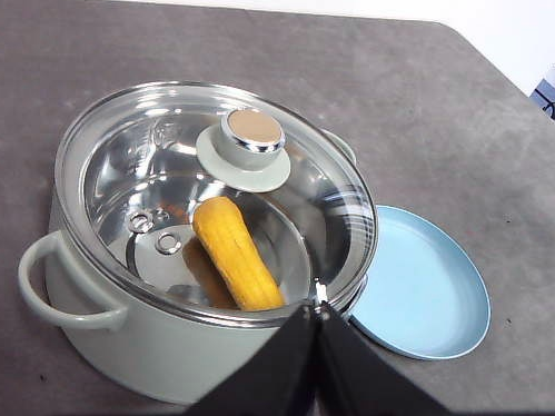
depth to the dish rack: no dish rack visible
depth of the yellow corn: 41.1 cm
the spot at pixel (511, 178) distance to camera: 78.9 cm
